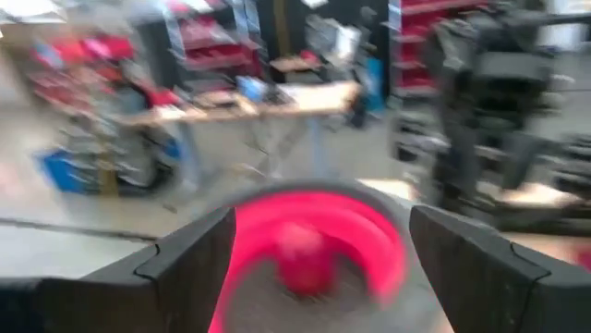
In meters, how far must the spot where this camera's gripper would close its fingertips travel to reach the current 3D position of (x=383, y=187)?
0.633

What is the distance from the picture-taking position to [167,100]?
7.876 ft

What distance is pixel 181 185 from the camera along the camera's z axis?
9.430 feet

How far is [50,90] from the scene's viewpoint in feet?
8.566

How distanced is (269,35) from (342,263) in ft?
13.531

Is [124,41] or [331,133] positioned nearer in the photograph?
[124,41]

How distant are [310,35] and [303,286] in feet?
13.244

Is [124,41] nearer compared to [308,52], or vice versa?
[124,41]

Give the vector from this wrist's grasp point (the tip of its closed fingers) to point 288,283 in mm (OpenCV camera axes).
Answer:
(-19, 91, 180)

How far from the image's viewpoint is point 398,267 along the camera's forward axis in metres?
0.292

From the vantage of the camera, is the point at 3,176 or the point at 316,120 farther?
the point at 3,176

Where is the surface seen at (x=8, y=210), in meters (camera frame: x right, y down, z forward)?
(-2.770, 0.391, 2.837)

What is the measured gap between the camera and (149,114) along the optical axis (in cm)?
228.2

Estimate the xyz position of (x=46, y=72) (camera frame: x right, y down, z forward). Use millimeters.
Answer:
(-2128, -819, 2504)

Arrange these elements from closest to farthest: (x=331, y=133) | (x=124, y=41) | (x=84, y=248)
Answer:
(x=84, y=248) < (x=124, y=41) < (x=331, y=133)

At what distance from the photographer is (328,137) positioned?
137.11 inches

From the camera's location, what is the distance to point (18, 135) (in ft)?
13.883

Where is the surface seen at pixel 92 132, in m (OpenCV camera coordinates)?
(-1.785, -0.320, 2.578)

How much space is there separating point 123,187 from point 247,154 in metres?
1.243

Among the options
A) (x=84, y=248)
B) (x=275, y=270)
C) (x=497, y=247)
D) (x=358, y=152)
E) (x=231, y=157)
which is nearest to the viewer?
(x=497, y=247)

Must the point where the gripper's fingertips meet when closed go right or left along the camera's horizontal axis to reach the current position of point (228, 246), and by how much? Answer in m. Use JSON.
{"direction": "left", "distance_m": 0.033}

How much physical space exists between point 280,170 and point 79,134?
1.811 metres

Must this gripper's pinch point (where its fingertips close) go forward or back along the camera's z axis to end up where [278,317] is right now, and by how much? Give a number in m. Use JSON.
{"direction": "forward", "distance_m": 0.152}

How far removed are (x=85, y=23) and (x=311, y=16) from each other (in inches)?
108.55

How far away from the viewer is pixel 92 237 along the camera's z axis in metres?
2.273

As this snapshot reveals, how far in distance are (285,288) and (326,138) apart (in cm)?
325.5

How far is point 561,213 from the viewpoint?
495 mm
